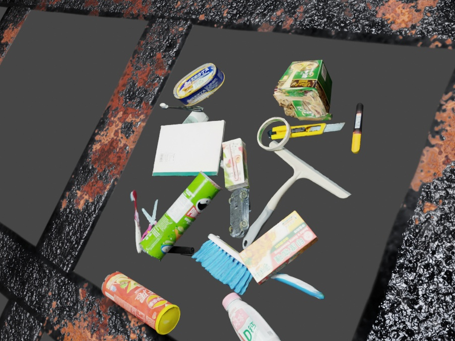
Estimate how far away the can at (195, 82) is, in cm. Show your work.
Edges: (178, 100), (220, 69)
Physical size across the line of sight ~ 14.4 cm
Size in the image = sqrt((220 - 178)**2 + (100 - 69)**2) = 52 px
Focal length ~ 460 px
Distance from the camera = focal length * physical size / size in the image = 460 * 14.4 / 52 = 127.4 cm
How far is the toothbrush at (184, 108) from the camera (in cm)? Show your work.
Edges: (159, 105), (203, 109)
Physical size across the line of sight ~ 12.6 cm
Size in the image = sqrt((203 - 159)**2 + (109 - 105)**2) = 44 px
Distance from the camera = focal length * physical size / size in the image = 460 * 12.6 / 44 = 131.7 cm
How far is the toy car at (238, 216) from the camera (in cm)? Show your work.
Edges: (239, 188), (239, 237)
Physical size across the line of sight ~ 11.6 cm
Size in the image = 237 - 188 = 49 px
Distance from the camera = focal length * physical size / size in the image = 460 * 11.6 / 49 = 108.9 cm
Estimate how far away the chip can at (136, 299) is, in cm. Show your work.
Edges: (103, 281), (176, 324)
Physical size across the line of sight ~ 20.6 cm
Size in the image = sqrt((176 - 103)**2 + (324 - 281)**2) = 85 px
Distance from the camera = focal length * physical size / size in the image = 460 * 20.6 / 85 = 111.5 cm
